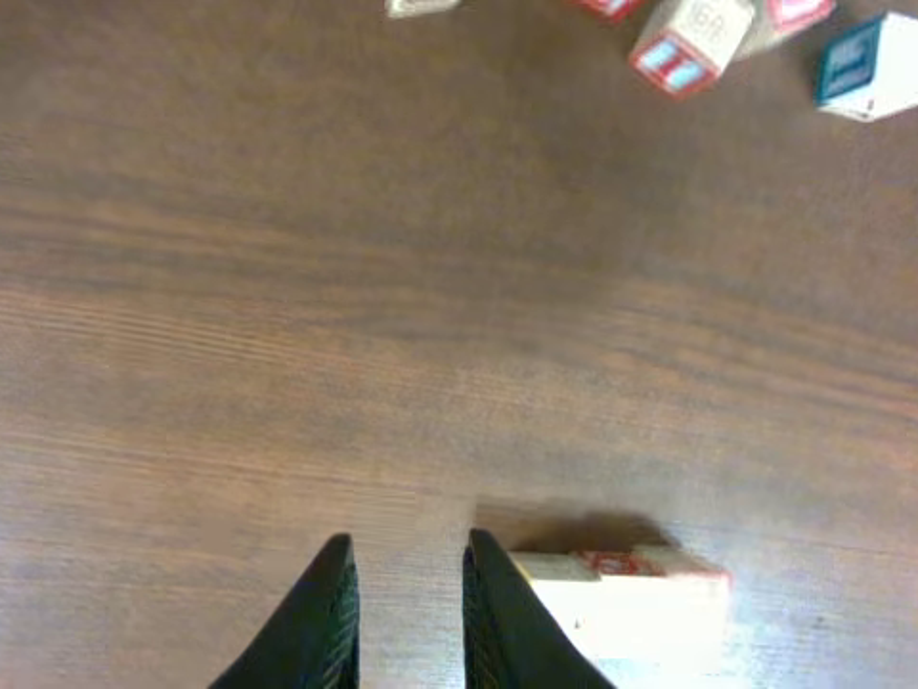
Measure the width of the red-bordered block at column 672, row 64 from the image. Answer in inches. 1.2 inches.
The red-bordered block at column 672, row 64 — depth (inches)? 10.1 inches.
